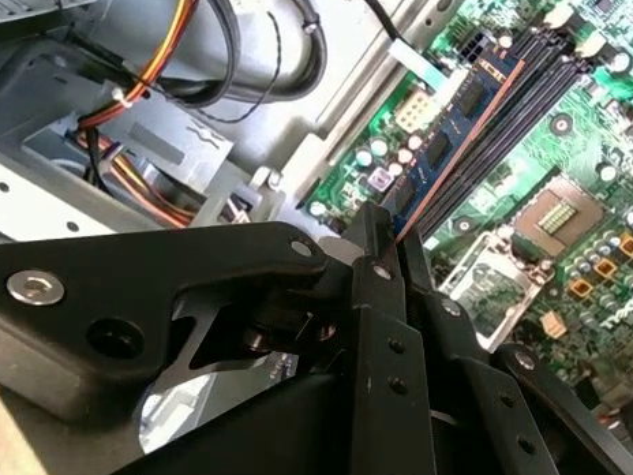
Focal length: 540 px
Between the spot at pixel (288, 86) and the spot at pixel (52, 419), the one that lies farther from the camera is the spot at pixel (288, 86).
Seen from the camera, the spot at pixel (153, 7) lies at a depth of 28.2 cm.
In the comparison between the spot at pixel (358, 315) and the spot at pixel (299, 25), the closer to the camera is the spot at pixel (358, 315).
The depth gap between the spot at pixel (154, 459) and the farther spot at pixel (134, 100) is 18.2 cm.
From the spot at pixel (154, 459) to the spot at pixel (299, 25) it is 25.3 cm.
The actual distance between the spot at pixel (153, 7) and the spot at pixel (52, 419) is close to 26.0 cm.
